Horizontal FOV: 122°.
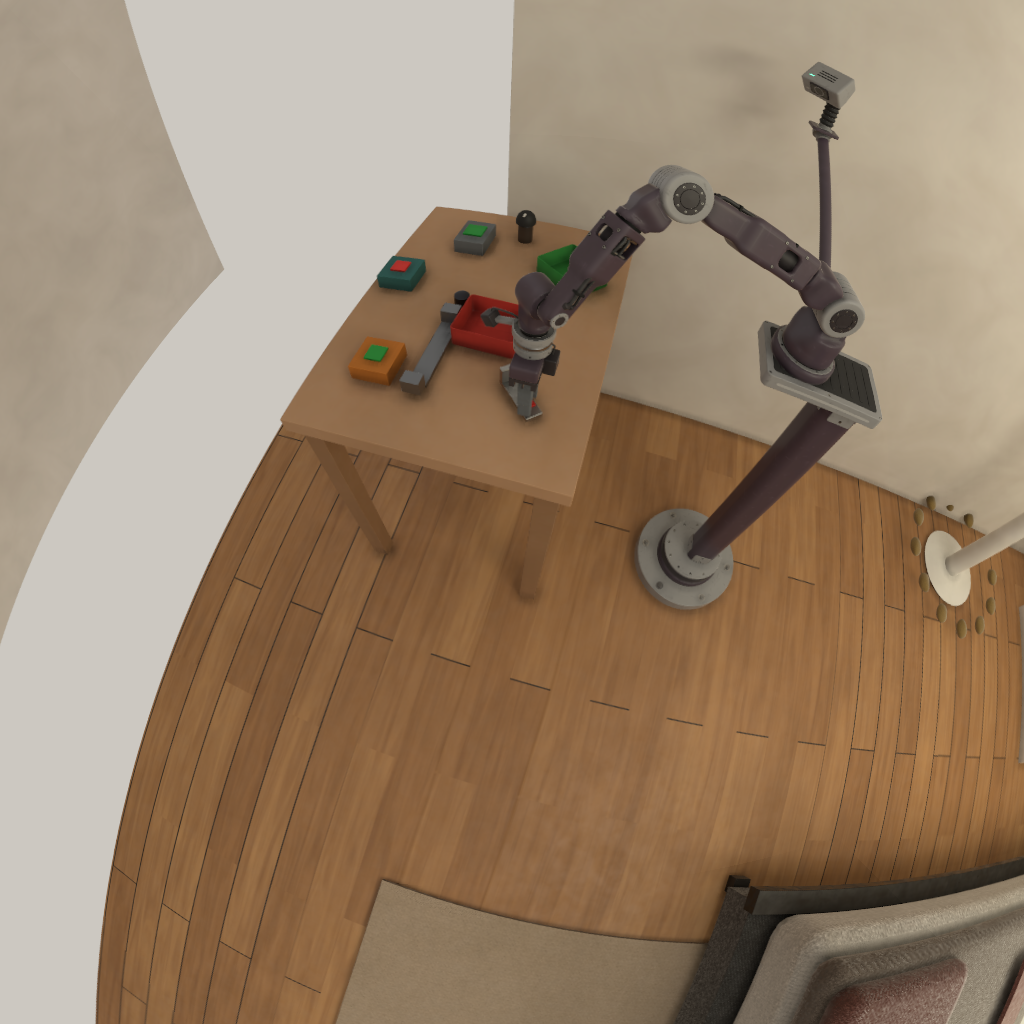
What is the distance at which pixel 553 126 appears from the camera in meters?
0.986

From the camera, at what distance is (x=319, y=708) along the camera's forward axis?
4.454 feet

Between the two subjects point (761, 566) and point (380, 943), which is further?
point (761, 566)

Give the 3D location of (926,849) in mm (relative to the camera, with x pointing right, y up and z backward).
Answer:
(1689, -1375, -1077)

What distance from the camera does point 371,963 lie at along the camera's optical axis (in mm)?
979

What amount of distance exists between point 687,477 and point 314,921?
6.753ft

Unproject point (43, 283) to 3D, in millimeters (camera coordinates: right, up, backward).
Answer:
(-2011, 981, -1185)

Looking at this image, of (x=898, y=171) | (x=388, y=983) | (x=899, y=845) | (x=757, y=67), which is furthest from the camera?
(x=899, y=845)

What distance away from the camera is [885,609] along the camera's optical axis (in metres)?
1.532

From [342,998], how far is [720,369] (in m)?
2.562

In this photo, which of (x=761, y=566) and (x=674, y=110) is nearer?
(x=674, y=110)

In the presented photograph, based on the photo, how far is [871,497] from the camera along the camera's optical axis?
1754 millimetres

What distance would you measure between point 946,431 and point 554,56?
6.190ft

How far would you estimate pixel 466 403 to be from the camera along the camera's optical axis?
35.58 inches

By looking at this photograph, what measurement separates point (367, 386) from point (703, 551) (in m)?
1.081

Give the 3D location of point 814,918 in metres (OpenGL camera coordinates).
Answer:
(0.833, -1.120, -0.794)

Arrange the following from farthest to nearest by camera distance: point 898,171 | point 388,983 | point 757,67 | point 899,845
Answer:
point 899,845
point 388,983
point 898,171
point 757,67

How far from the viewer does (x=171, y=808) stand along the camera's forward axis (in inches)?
45.21

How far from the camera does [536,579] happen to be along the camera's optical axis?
1.344 meters

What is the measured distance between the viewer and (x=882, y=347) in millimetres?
1203

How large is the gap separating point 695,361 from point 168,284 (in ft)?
8.672

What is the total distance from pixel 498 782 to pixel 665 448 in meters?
1.344
